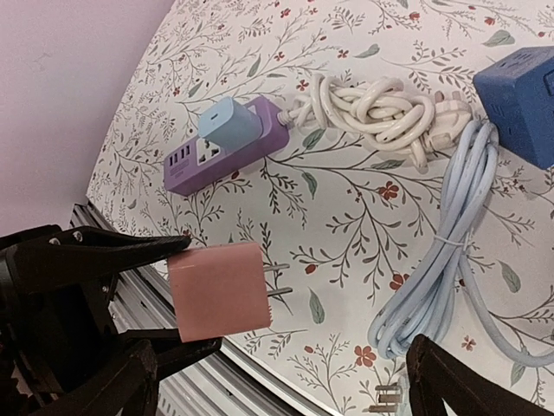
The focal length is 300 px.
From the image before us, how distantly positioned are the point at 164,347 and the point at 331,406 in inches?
6.20

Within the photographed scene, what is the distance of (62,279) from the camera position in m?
0.094

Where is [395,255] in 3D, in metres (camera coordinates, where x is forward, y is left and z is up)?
(0.210, -0.088, -0.037)

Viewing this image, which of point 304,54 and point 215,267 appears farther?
point 304,54

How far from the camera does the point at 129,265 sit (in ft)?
0.355

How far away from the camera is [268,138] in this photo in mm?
269

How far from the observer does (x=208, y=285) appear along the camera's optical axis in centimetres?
12.0

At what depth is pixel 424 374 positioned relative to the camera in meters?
0.079

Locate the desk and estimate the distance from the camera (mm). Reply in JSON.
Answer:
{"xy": [363, 35], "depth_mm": 262}

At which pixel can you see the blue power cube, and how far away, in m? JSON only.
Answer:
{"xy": [519, 104], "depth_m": 0.117}

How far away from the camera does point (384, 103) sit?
0.607ft

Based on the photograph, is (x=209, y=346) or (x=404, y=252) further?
(x=404, y=252)

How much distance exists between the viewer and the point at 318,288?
0.239 metres

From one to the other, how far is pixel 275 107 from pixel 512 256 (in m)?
0.245

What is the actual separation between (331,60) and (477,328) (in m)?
0.276

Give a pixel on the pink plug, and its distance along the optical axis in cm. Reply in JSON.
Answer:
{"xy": [218, 290], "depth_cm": 12.1}

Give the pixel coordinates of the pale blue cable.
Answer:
[441,269]

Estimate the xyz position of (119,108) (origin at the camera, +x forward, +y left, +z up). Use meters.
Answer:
(0.551, 0.341, 0.210)

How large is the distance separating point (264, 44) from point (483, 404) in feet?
1.288

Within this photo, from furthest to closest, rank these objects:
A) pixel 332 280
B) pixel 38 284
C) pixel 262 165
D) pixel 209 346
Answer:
pixel 262 165 → pixel 332 280 → pixel 209 346 → pixel 38 284

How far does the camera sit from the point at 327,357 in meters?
0.220
